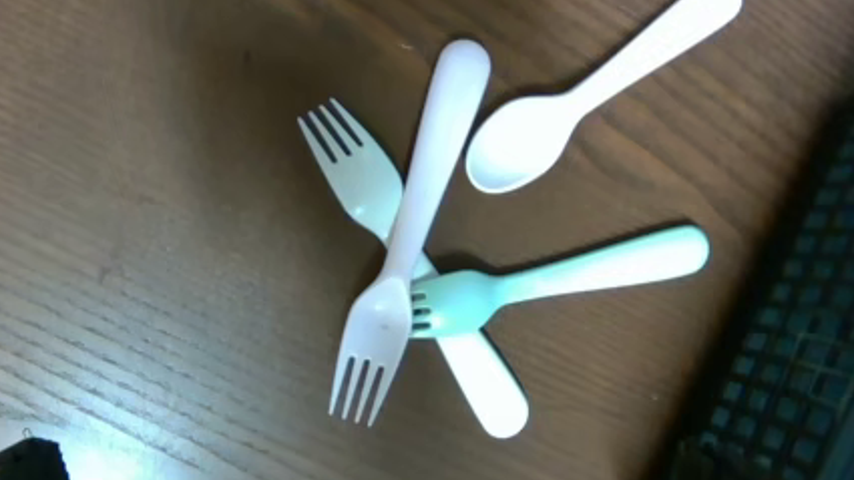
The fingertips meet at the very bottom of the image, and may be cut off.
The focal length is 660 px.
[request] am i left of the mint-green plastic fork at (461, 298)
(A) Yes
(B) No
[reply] (A)
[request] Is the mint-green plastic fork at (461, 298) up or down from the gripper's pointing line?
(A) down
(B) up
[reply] (A)
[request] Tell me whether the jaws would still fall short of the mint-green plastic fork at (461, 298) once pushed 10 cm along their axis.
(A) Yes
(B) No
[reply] (A)
